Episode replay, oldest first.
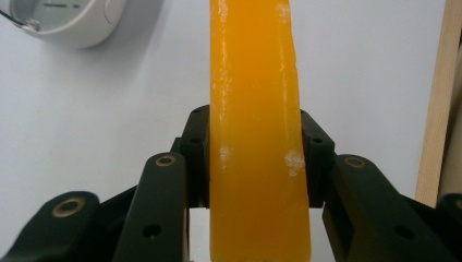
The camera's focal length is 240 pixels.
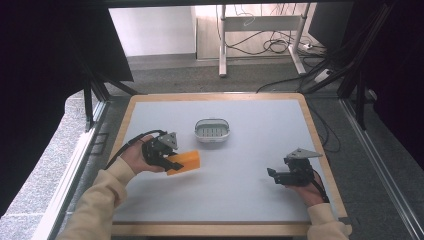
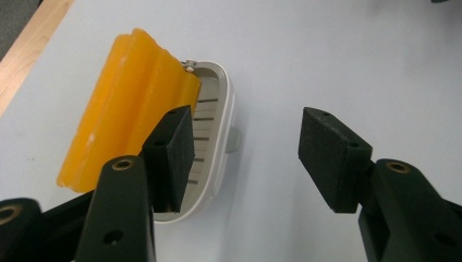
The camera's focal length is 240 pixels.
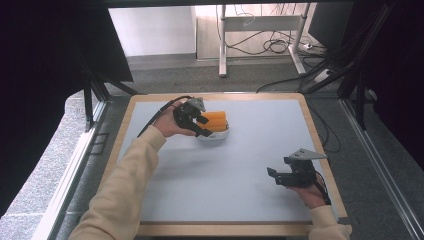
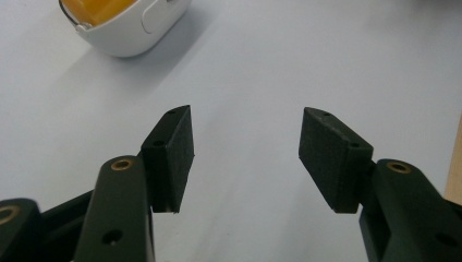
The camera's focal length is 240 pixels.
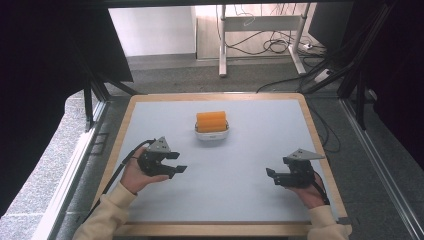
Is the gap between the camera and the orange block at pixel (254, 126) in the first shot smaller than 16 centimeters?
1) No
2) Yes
2
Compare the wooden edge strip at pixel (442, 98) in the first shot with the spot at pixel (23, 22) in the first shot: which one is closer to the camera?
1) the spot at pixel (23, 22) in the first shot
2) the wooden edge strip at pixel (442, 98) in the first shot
1
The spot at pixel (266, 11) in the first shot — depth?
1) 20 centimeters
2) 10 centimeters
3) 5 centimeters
2
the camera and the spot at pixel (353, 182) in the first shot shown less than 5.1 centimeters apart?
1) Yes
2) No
2
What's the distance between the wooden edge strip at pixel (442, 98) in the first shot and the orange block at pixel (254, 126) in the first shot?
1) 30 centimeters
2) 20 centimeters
2
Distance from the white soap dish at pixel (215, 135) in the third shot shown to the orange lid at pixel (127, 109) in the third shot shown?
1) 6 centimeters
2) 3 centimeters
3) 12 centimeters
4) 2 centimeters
1
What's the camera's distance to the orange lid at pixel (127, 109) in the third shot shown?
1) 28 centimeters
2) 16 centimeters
2
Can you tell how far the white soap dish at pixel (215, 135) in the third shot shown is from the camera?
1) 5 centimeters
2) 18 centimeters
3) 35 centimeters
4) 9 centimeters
2
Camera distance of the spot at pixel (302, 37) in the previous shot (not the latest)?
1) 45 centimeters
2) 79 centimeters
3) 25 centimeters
3
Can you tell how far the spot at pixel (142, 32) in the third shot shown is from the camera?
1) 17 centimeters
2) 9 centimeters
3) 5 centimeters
1
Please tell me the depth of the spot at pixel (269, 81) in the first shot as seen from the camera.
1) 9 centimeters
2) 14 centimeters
1
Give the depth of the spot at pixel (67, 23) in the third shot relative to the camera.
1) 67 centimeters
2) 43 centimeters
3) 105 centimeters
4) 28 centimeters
4
